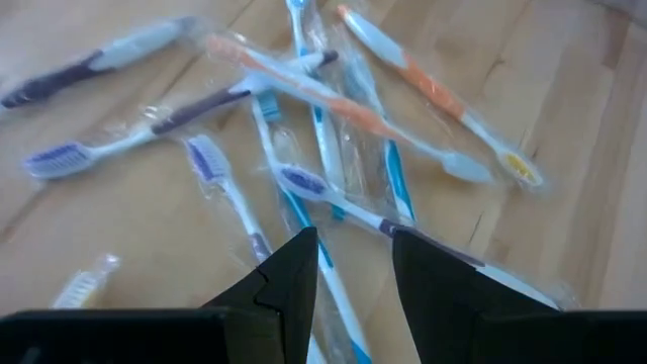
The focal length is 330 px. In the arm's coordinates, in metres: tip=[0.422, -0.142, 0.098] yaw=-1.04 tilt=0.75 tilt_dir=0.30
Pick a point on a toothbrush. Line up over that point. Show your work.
Toothbrush: pixel (304, 87)
Where the gripper would land: (316, 271)
Offset right in the picture: about -0.012 m
Offset up in the picture: about 0.103 m
Picture right, in the arm's axes = (cos(yaw), sin(yaw)) = (cos(-1.04), sin(-1.04)) = (0.506, -0.862)
Picture up, in the arm's axes = (-sin(yaw), cos(yaw)) = (0.862, 0.506)
Move = offset right * picture right + offset up * picture up = -0.012 * (0.506, -0.862) + 0.103 * (0.862, 0.506) = (0.083, 0.062) m
New position = tip + move = (0.422, -0.142) + (0.083, 0.062) = (0.505, -0.080) m
Distance to move = sqrt(0.083^2 + 0.062^2) = 0.104 m
Lined up before moving (within 0.02 m)? 0.104 >= 0.02, so no
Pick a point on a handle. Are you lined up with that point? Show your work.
Handle: pixel (194, 110)
Where the gripper would land: (316, 271)
Offset right in the picture: about -0.077 m
Offset up in the picture: about 0.093 m
Picture right, in the arm's axes = (cos(yaw), sin(yaw)) = (cos(-1.04), sin(-1.04)) = (0.506, -0.862)
Picture up, in the arm's axes = (-sin(yaw), cos(yaw)) = (0.862, 0.506)
Move = offset right * picture right + offset up * picture up = -0.077 * (0.506, -0.862) + 0.093 * (0.862, 0.506) = (0.041, 0.113) m
New position = tip + move = (0.422, -0.142) + (0.041, 0.113) = (0.463, -0.029) m
Distance to move = sqrt(0.041^2 + 0.113^2) = 0.120 m
Lined up (within 0.02 m)? 0.120 >= 0.02, so no
